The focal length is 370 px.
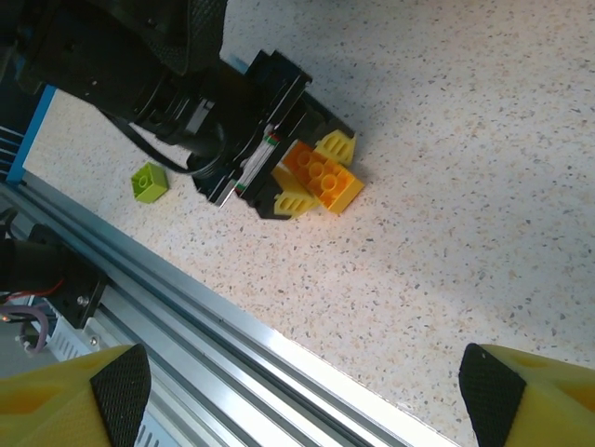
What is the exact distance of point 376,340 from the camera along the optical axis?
0.255 meters

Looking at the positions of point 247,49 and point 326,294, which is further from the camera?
point 247,49

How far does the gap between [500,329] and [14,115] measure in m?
0.800

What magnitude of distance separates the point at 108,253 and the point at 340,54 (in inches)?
13.67

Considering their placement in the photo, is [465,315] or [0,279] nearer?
[465,315]

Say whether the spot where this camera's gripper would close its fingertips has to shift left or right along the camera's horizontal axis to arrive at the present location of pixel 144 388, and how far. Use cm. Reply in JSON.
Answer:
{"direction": "left", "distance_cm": 4.0}

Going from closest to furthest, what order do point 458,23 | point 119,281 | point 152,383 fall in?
1. point 458,23
2. point 152,383
3. point 119,281

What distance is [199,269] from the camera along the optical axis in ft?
1.159

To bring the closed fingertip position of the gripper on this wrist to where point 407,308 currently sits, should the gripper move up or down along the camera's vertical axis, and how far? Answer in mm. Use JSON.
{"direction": "down", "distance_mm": 21}

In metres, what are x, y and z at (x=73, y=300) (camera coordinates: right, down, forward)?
(-0.266, 0.086, 0.427)

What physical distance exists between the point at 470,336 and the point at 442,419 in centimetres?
5.4

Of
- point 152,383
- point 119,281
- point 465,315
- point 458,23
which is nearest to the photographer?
point 465,315

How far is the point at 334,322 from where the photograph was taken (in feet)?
0.897

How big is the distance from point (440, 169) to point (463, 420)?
164mm

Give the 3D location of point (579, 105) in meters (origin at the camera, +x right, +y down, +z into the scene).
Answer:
(0.176, -0.076, 0.225)

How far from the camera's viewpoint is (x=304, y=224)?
0.305 metres

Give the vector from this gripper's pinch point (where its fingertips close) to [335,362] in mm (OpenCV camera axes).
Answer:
(25, 64, 173)

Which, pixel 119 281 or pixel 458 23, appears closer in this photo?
pixel 458 23

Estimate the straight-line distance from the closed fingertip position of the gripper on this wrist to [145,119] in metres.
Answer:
0.153

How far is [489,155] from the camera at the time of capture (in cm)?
24.5

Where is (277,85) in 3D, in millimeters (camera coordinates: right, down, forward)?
(-12, -82, 211)

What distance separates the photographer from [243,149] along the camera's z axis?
0.217 m

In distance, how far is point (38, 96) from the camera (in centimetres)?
65.5

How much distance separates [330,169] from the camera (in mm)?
279

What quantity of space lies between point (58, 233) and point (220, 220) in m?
0.301

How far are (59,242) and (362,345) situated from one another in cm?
42.3

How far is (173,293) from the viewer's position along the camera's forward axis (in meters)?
0.370
